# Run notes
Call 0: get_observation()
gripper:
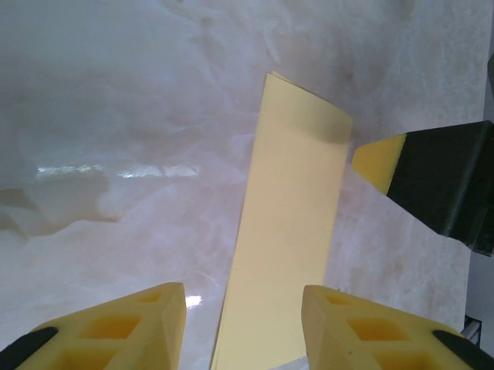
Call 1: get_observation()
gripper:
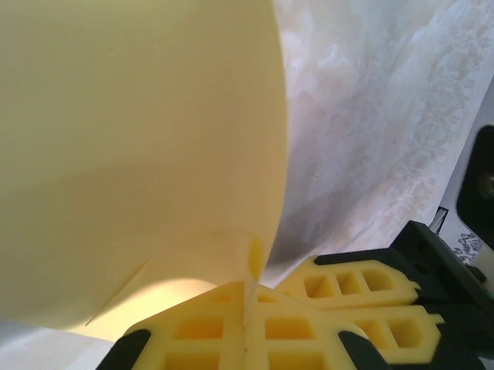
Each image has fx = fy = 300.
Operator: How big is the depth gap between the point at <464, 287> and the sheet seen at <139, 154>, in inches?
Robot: about 0.8 inches
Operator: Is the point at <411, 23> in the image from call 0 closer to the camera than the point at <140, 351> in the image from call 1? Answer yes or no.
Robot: no
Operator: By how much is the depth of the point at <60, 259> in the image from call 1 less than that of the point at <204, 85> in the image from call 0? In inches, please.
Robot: 3.4 inches
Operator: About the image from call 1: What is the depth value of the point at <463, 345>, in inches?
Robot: about 3.3 inches
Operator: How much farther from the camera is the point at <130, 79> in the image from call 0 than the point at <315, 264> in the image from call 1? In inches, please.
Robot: 0.9 inches
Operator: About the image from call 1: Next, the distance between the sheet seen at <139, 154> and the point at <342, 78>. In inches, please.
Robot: about 3.9 inches
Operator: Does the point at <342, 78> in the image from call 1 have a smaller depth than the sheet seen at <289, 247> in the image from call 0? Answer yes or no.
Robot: yes
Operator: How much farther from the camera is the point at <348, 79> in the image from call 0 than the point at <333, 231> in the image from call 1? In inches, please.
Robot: 1.7 inches
